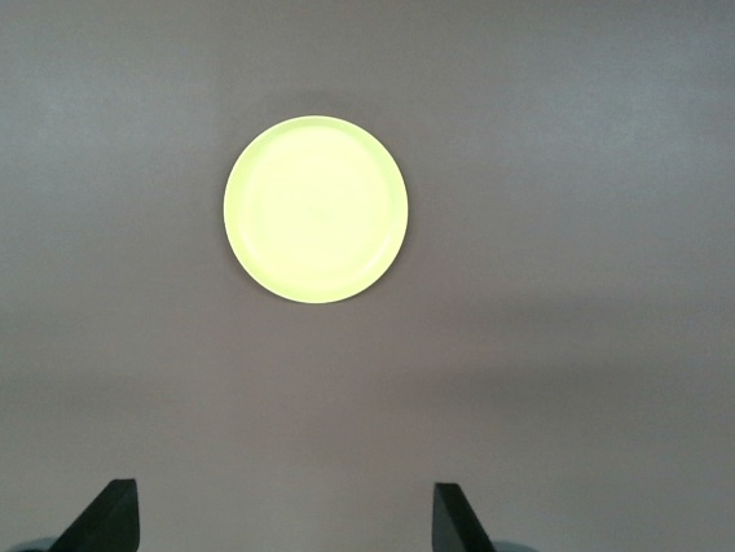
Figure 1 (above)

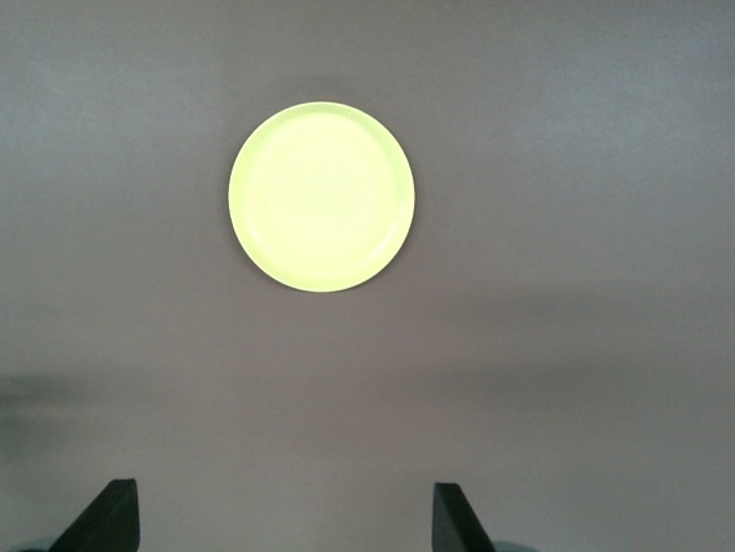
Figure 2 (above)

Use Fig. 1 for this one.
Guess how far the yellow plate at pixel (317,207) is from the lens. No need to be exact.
52 cm from the camera.
